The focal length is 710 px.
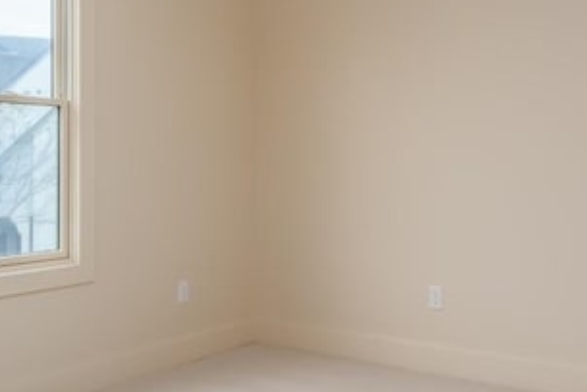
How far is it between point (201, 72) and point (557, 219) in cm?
217

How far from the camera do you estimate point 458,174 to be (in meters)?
3.73

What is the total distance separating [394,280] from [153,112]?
5.34 ft

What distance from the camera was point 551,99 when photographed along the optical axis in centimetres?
340

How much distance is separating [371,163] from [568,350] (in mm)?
1467

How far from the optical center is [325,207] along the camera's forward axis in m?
4.28

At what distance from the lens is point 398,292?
3986 mm

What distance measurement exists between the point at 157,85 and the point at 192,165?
51 centimetres

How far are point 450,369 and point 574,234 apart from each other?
1.00m

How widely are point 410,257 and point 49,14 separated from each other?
2.24 meters

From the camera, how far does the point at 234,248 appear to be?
177 inches

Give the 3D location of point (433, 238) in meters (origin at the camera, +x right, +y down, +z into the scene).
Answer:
(0.77, 0.23, 3.84)

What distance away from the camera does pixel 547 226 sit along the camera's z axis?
3.44m

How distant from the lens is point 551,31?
3385 mm

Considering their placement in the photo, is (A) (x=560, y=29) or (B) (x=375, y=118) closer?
(A) (x=560, y=29)

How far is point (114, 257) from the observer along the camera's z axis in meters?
3.77

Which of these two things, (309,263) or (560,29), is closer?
(560,29)

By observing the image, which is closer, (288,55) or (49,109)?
(49,109)

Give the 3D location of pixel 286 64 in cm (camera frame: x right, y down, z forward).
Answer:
(-4, -82, 442)

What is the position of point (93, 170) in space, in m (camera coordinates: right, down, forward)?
(-0.98, -0.13, 3.64)

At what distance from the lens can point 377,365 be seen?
400 cm
